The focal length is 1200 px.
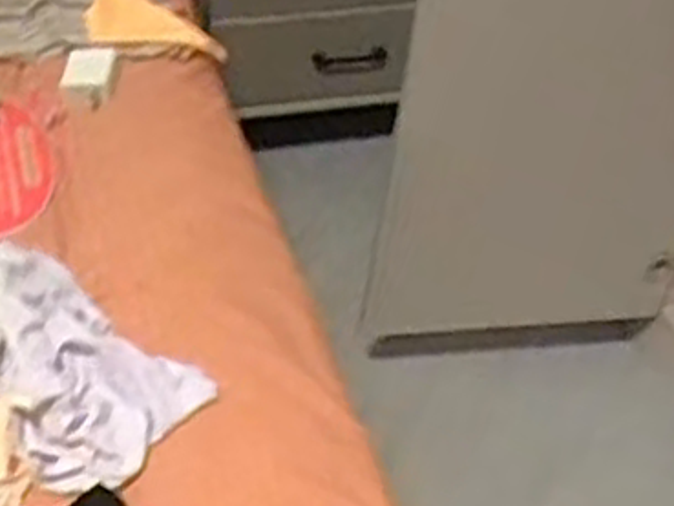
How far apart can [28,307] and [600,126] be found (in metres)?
0.918

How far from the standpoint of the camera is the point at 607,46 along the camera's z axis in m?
1.545

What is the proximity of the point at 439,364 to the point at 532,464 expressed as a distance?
0.198 metres

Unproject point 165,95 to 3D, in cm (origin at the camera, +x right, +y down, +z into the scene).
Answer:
(-18.4, -16.8, 127.6)

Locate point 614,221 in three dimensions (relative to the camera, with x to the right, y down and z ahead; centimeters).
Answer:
(37.3, -4.1, 167.3)

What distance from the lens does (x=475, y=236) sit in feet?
5.548

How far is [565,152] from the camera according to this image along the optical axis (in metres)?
1.648

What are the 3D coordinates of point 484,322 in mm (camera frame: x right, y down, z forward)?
(207, 99, 1727)

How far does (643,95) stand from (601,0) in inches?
6.24

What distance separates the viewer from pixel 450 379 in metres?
1.716

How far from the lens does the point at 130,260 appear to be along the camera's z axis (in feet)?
3.517

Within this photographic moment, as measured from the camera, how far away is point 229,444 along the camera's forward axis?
95.0cm

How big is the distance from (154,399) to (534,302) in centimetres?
88.4

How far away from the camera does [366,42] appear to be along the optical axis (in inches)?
76.99

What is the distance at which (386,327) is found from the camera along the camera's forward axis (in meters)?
1.730

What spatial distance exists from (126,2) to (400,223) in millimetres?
523

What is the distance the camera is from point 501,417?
1.665 metres

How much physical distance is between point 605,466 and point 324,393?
73.3 cm
